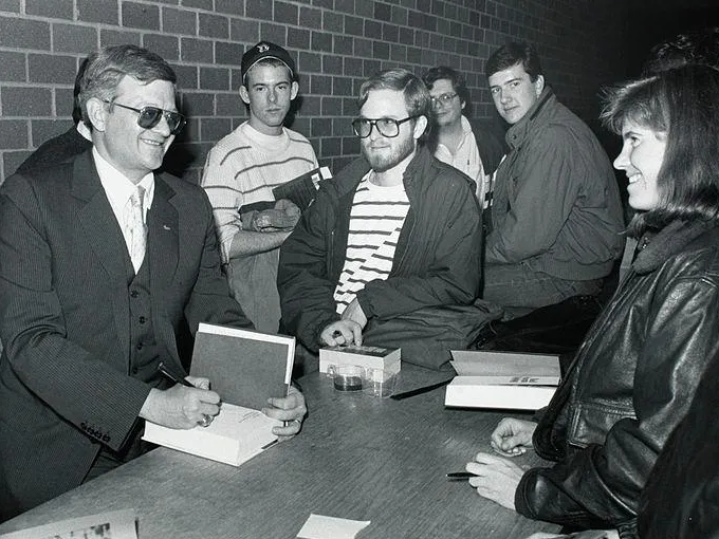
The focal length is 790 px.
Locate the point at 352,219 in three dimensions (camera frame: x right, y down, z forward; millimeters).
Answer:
(-27, -197, 3088)

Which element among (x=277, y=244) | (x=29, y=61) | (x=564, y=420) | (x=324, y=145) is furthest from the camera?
(x=324, y=145)

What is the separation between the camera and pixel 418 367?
2576mm

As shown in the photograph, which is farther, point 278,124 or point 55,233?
point 278,124

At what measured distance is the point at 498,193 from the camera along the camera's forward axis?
13.3 feet

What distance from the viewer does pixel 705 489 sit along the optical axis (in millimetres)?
976

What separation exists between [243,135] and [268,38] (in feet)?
2.49

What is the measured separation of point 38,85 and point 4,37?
22cm

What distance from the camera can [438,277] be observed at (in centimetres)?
295

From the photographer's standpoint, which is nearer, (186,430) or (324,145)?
(186,430)

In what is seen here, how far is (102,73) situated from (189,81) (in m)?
1.70

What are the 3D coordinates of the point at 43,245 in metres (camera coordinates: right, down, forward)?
(-0.84, -0.06, 2.10)

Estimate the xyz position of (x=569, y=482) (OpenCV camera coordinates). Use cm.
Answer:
(42, 43, 159)

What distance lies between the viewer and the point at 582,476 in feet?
5.17

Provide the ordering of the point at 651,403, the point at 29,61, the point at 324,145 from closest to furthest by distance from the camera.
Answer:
the point at 651,403 → the point at 29,61 → the point at 324,145

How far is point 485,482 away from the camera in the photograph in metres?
1.71

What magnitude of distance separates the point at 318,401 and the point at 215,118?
7.37 feet

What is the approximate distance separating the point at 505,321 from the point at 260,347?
1100 mm

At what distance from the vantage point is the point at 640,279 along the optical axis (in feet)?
5.61

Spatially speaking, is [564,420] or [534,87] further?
[534,87]

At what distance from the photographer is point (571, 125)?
3.83 m

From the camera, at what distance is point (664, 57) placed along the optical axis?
296cm

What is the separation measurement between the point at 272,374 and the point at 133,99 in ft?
2.94
